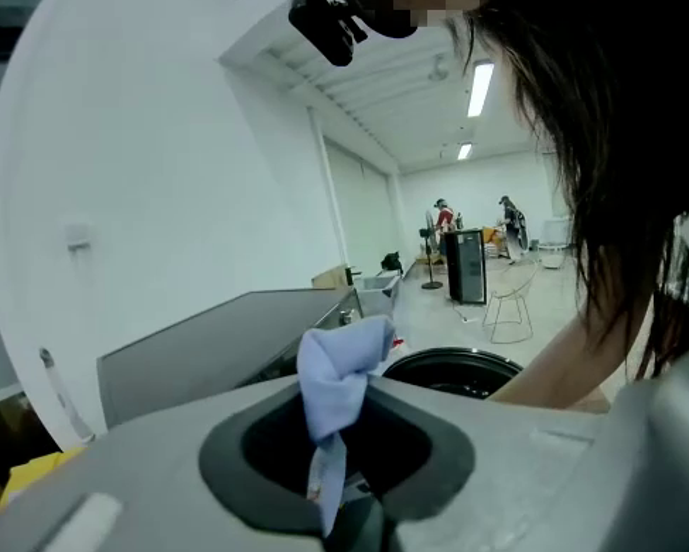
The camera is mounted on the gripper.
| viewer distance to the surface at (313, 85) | 1772 millimetres |
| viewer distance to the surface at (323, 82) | 1835 millimetres |
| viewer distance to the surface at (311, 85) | 1745 millimetres |
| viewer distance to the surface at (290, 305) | 526 millimetres |
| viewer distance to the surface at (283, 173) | 1447 millimetres |
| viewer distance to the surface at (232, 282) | 1032 millimetres |
